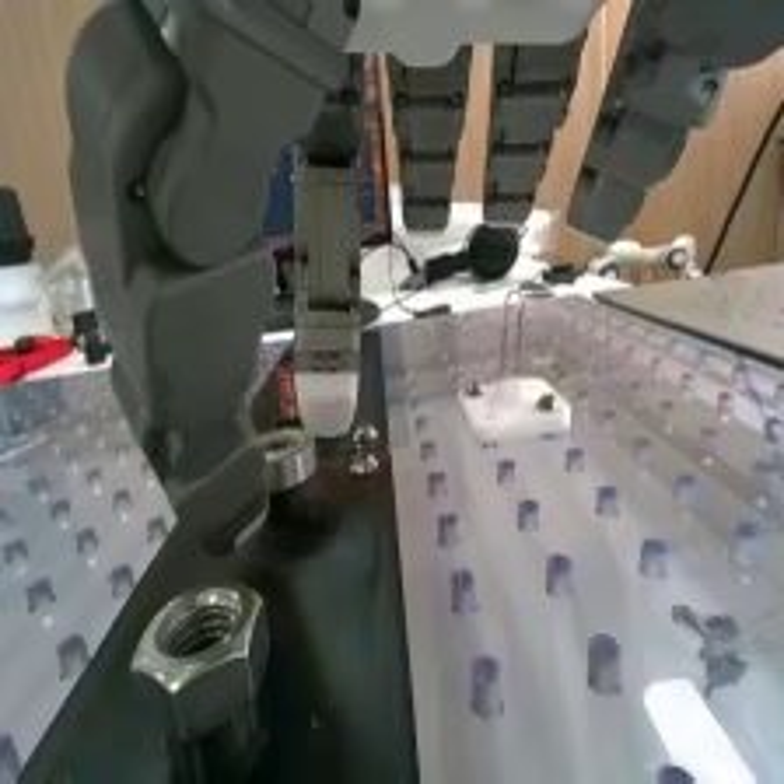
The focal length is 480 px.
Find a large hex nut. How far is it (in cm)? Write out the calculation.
Location: (204, 656)
Opposite edges: (173, 604), (248, 705)
Size in pixels = sqrt((248 - 173)**2 + (705 - 604)**2) = 126 px
Real size ~ 1.9 cm
Depth = focal length * real size / size in pixels = 480 * 1.9 / 126 = 7.2 cm
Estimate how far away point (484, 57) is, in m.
2.31
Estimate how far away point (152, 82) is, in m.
0.06
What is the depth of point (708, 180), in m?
2.56
